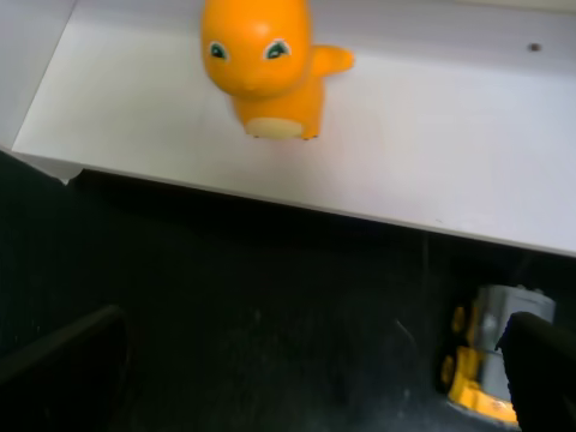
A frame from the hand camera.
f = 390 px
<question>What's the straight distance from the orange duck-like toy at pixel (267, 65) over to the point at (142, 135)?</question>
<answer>about 16.4 cm</answer>
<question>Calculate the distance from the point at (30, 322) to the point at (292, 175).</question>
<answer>about 30.3 cm</answer>
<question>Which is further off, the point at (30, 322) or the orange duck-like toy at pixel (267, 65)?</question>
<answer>the point at (30, 322)</answer>
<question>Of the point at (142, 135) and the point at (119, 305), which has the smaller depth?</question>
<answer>the point at (142, 135)</answer>
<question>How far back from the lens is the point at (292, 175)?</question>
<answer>about 29.7 cm</answer>
